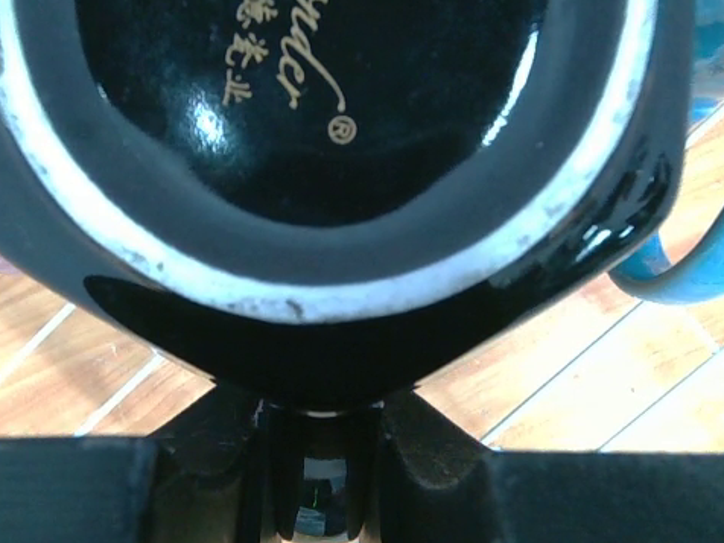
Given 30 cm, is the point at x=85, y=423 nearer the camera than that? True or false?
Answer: true
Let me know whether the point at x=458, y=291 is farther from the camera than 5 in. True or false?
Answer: false
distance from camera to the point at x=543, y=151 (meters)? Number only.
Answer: 0.068
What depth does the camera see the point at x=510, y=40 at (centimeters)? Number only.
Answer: 7.1
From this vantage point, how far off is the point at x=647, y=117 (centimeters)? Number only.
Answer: 6.6
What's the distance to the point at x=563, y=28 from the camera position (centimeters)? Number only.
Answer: 6.8
